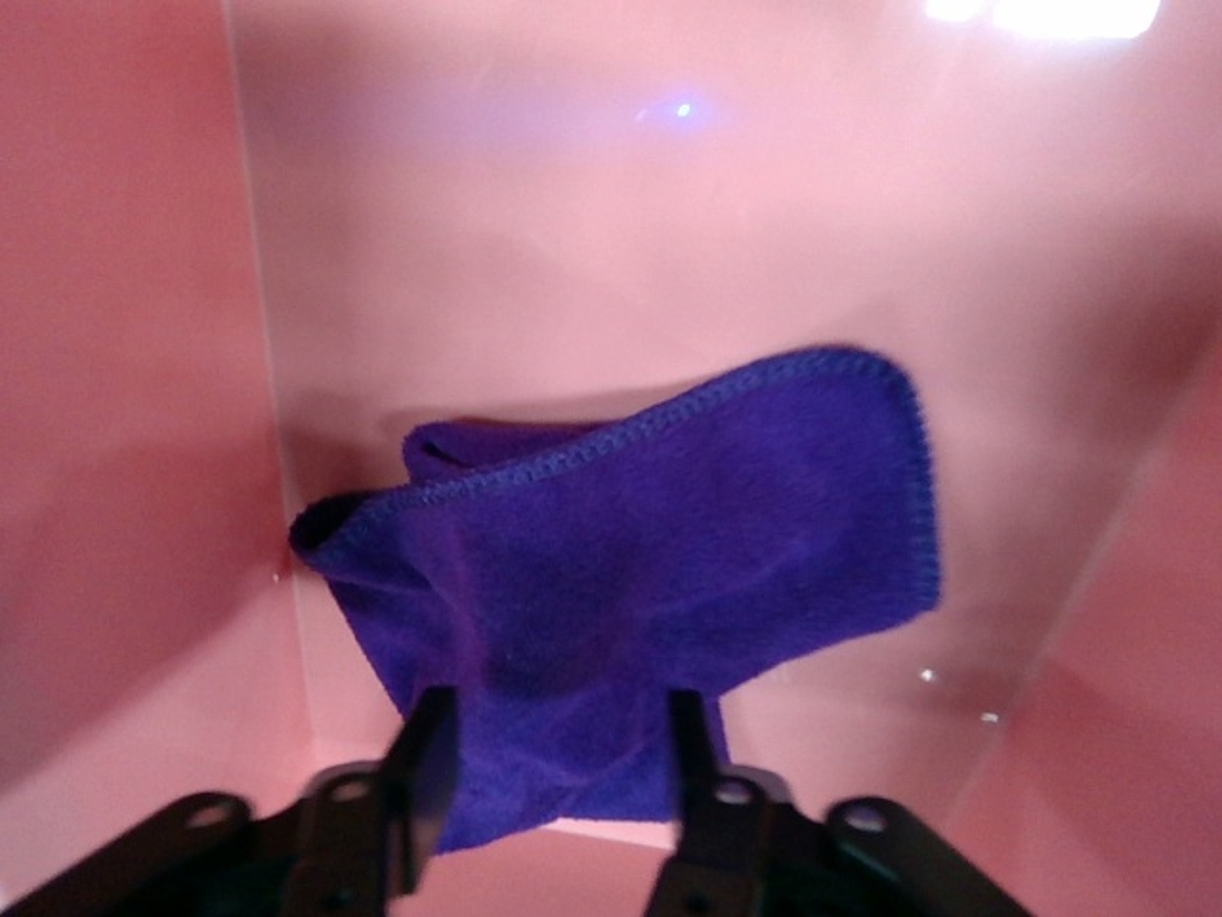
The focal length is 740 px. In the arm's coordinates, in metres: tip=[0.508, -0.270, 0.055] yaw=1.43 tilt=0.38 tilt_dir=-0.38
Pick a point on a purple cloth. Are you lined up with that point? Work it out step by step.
Purple cloth: pixel (566, 574)
Spot straight below the gripper: (574, 690)
Error right in the picture ≈ -0.003 m
Error up in the picture ≈ 0.025 m
Picture right, in the arm's axes = (cos(yaw), sin(yaw)) = (cos(1.43), sin(1.43)) = (0.140, 0.990)
Picture up, in the arm's axes = (-sin(yaw), cos(yaw)) = (-0.990, 0.140)
Move = error right × picture right + error up × picture up = -0.003 × (0.140, 0.990) + 0.025 × (-0.990, 0.140) = (-0.025, 0.001) m
Target = tip + move = (0.508, -0.270) + (-0.025, 0.001) = (0.483, -0.269) m
Length of the move = √((-0.025)² + 0.001²) = 0.025 m
Lined up (within 0.02 m)? 0.025 ≥ 0.02, so no
